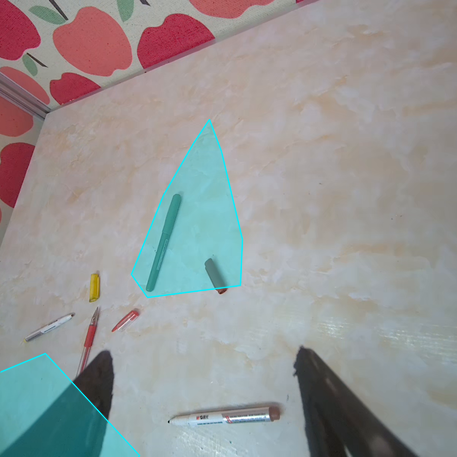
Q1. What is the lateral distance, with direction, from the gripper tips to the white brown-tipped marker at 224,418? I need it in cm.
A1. right 2.2

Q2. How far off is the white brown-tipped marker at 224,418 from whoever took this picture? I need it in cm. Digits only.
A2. 26.3

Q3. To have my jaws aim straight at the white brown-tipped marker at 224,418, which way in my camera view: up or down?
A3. down

